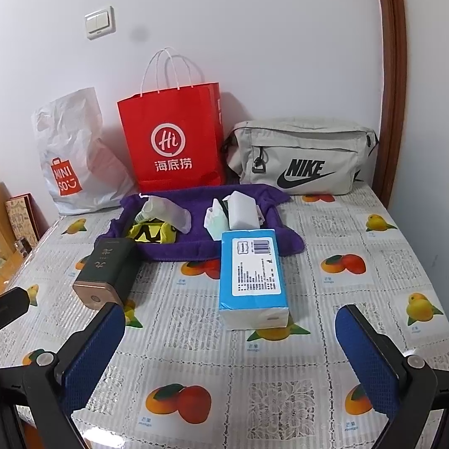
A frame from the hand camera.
Q1. Advising a photographer using on-camera flash on two matching objects: which risks being underexposed, the Nike pouch or the blue tissue pack?
A1. the Nike pouch

Q2. Pushing the Nike pouch rightward: does that bring it nearer the image centre?
A2. no

Q3. Should a rope on the Nike pouch be pulled rightwards to centre it in the frame?
A3. no

Q4. In a depth map coloured red for near and blue for far, would the blue tissue pack be bluer than the Nike pouch?
A4. no

Q5. With scissors working up from the picture's bottom, which of the Nike pouch or the blue tissue pack do they reach first?
A5. the blue tissue pack

Q6. If you could just squeeze the Nike pouch through an opening, would the blue tissue pack make it through that same opening?
A6. yes

